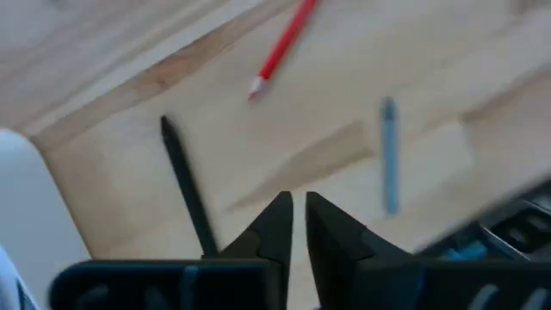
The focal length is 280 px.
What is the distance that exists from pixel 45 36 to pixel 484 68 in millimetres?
289

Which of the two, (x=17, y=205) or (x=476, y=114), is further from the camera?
(x=476, y=114)

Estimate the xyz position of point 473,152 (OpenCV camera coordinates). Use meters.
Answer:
(0.160, -0.004, 0.226)

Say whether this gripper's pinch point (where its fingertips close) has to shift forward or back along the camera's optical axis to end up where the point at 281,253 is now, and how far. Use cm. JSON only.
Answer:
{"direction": "back", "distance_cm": 4.9}

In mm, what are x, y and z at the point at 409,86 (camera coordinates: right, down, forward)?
(95, -51, 199)

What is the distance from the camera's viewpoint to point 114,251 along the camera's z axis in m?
0.197

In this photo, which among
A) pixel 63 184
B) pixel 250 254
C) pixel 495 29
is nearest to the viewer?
pixel 250 254

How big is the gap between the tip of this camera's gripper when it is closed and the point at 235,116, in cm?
9.6

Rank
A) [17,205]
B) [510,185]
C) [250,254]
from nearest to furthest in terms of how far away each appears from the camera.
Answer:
[250,254] → [17,205] → [510,185]

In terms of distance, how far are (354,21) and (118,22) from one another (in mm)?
143

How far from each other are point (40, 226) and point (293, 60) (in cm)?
18.1

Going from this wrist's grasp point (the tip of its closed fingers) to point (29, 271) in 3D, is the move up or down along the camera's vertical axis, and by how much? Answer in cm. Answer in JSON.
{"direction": "down", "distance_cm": 4.1}

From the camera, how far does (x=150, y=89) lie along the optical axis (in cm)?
17.1

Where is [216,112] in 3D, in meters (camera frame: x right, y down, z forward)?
(-0.040, -0.029, 0.182)

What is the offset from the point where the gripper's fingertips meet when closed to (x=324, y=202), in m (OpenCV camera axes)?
(0.005, -0.004, -0.018)

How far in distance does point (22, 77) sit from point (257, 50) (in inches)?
5.34

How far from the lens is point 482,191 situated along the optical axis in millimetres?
240

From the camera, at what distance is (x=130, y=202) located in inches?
7.43

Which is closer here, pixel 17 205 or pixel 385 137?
pixel 17 205

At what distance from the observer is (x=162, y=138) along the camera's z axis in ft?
0.588

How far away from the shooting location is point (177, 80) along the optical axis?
172 mm

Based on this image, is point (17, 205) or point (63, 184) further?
point (63, 184)

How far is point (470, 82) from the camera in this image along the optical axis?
0.207 m

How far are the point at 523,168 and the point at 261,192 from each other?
23.1 cm

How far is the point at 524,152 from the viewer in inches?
9.29

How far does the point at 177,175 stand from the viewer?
18.6cm

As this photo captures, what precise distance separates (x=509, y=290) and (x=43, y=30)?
0.708 ft
